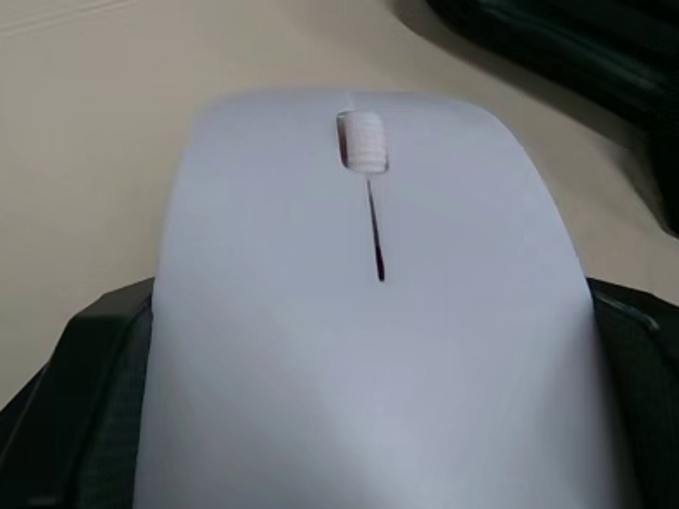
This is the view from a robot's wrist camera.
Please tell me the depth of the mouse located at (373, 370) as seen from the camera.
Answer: Around 7.6 centimeters
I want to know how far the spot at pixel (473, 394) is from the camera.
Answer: Around 7.7 centimeters
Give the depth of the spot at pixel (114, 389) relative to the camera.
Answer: Around 6.8 centimeters
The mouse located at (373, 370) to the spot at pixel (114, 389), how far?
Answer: Around 2.8 centimeters
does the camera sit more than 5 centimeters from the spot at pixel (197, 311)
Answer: Yes
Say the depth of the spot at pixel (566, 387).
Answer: Around 8.0 centimeters
